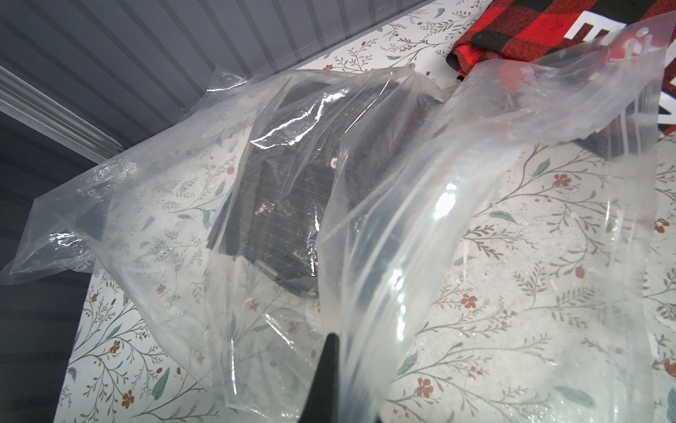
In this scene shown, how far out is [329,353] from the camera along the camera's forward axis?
8.1cm

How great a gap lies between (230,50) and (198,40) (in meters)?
0.052

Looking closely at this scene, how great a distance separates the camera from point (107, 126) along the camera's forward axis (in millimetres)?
519

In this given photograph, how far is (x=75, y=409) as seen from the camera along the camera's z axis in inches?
12.41

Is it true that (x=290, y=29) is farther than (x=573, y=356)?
Yes

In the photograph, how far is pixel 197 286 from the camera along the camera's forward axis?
337 millimetres

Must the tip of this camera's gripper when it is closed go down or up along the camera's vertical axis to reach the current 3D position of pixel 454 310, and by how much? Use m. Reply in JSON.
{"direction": "down", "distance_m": 0.044}

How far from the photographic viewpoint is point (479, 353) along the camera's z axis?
221 millimetres

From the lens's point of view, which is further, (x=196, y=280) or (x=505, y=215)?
(x=196, y=280)

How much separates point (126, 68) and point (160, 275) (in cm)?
36.9

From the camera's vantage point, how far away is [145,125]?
1.764 feet

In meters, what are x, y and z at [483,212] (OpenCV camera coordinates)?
(0.166, 0.002, 0.269)

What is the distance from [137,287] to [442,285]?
437mm

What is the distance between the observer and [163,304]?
13.42 inches

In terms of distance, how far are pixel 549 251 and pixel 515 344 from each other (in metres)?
0.092

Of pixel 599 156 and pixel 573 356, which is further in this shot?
pixel 599 156

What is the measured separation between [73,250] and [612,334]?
2.425ft

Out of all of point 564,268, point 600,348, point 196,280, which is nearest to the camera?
point 600,348

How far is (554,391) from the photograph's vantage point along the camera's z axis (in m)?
0.198

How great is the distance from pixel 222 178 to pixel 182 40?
0.248m

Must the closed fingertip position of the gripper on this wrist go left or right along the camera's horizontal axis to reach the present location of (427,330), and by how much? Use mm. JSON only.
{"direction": "right", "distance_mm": 90}

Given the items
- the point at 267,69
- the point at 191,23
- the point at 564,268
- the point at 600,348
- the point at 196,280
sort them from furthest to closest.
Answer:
the point at 267,69
the point at 191,23
the point at 196,280
the point at 564,268
the point at 600,348

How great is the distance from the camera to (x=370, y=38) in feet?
1.484

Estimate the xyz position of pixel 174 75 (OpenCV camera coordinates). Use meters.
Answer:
(-0.325, -0.250, 0.471)

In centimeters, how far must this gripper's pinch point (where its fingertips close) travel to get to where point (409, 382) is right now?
18.1

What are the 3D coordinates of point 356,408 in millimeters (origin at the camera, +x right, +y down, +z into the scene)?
(5, 47, 60)

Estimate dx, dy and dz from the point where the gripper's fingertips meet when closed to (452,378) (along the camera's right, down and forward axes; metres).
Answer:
(0.107, 0.095, 0.124)
